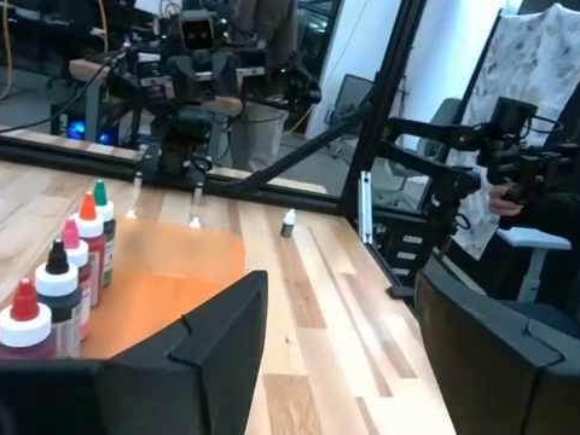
[request] In the camera's view, shifting the gripper which way, right or left, would narrow the sideways gap to the red-labelled bottle at 87,219?
[reply] left
[request] Would a leftward sideways sweep of the gripper, in the camera's view, be the direction that could clip the white cap at 18,334?
[reply] yes
[request] To tow the white cap at 18,334 closer to the centre of the photo, which side of it should the rope be tied to, left or right?
[reply] right
[request] With the camera turning leftward, would whatever is at the centre of the current view leave the shot later or earlier than the red-labelled bottle at 87,219?
[reply] earlier
[request] Suppose one were moved onto the camera's line of sight to the other, both keeping their distances. Which of the red-labelled bottle at 87,219 or the white cap at 18,334 would be blocked?
[reply] the red-labelled bottle
